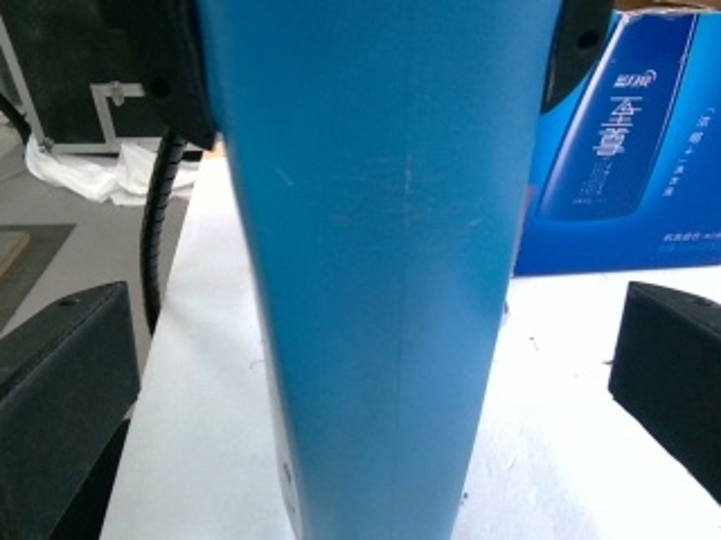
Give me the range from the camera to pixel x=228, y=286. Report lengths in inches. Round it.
Depth: 13 in.
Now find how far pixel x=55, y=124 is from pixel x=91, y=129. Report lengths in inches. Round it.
About 5 in apart.
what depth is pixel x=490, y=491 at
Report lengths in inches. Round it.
Roughly 8 in.
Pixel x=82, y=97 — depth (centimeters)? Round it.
Looks like 178 cm.
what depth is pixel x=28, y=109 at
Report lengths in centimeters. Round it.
Roughly 177 cm.
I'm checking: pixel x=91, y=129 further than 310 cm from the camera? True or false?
False
